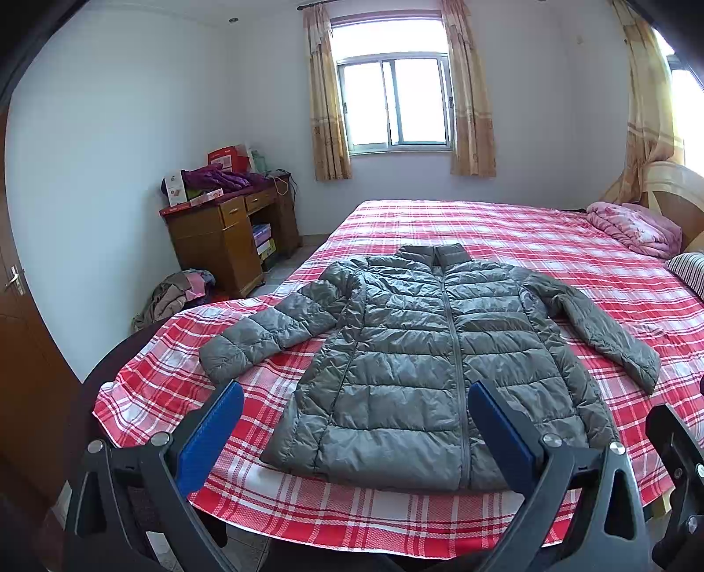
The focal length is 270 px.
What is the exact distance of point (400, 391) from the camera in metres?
0.37

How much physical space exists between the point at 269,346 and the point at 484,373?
36.9cm

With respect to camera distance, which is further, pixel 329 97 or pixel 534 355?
pixel 329 97

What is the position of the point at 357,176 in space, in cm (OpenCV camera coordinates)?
(1.6, -117.7, 233.3)

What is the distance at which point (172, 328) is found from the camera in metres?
0.56

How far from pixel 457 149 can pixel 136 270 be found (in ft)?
8.75

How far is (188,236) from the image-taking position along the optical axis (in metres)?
1.66

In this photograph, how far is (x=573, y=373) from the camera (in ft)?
1.03

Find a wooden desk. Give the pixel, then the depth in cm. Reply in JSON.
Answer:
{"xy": [225, 238], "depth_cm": 161.5}

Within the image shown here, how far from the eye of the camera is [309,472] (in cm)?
28.6

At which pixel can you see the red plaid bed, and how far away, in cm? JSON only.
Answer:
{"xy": [550, 233], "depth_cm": 94.8}

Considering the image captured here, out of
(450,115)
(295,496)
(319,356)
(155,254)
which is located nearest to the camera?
(295,496)

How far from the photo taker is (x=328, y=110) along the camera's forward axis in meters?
1.95

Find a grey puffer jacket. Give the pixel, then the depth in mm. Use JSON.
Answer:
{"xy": [423, 352], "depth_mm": 436}

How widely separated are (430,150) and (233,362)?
7.791 feet

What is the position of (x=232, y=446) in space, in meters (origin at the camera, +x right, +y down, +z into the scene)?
(-0.172, 0.200, 0.313)

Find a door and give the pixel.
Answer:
(18,352)

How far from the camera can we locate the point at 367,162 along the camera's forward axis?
7.364 feet

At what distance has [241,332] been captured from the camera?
497 millimetres

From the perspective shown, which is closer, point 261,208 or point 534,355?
point 534,355

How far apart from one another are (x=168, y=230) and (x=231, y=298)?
0.77 metres
